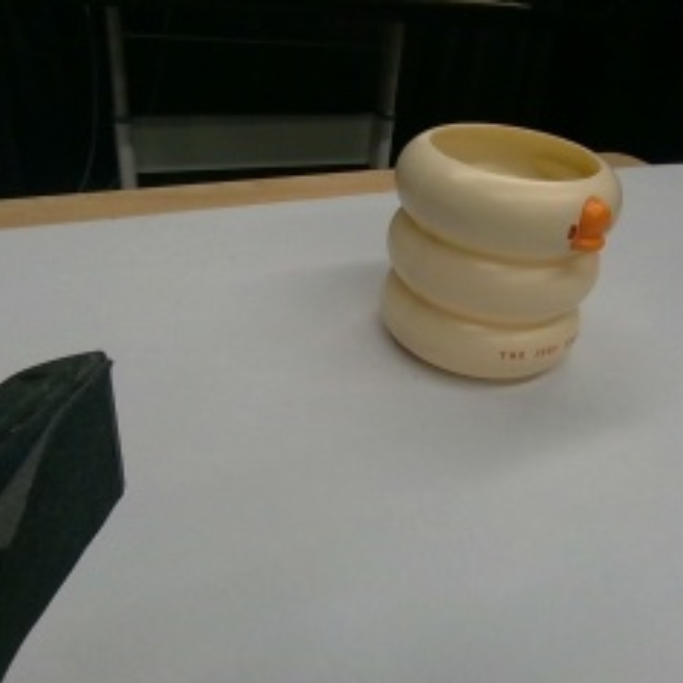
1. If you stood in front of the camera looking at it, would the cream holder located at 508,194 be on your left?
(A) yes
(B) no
A
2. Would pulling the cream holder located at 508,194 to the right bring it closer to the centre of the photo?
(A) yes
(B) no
B
